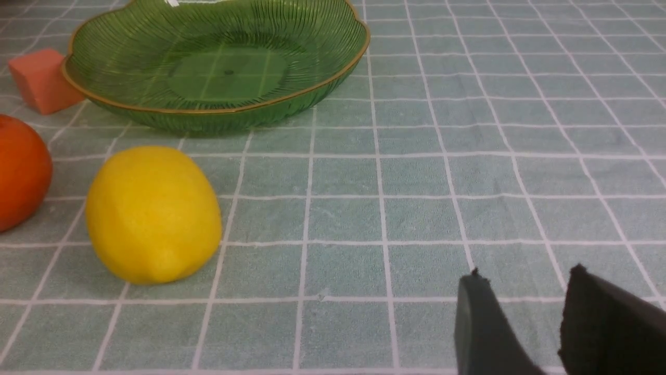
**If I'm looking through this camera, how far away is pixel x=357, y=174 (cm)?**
Approx. 33.2cm.

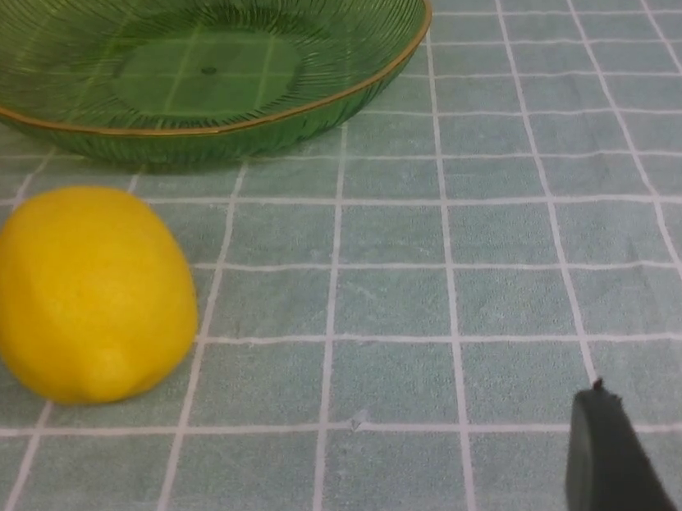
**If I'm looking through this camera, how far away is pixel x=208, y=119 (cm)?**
Approx. 40.9cm.

